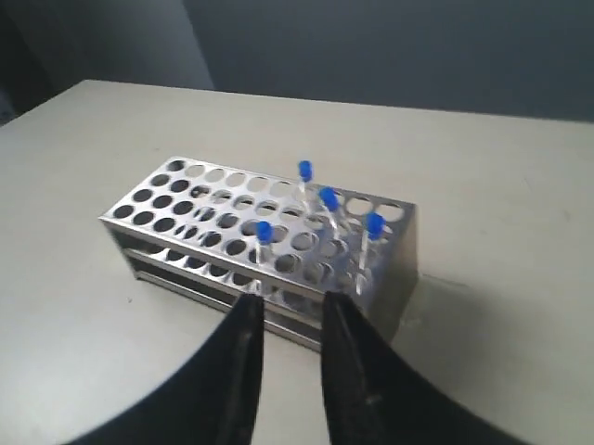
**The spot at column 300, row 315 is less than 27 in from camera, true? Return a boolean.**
True

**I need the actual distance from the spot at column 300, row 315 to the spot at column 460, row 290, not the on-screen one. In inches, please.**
It's about 5.9 in.

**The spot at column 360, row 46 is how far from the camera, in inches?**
38.0 in.

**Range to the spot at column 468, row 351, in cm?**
Somewhere near 36.1 cm.

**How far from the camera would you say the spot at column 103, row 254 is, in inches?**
The camera is 20.7 in from the spot at column 103, row 254.

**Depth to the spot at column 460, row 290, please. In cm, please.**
40.7 cm or so.

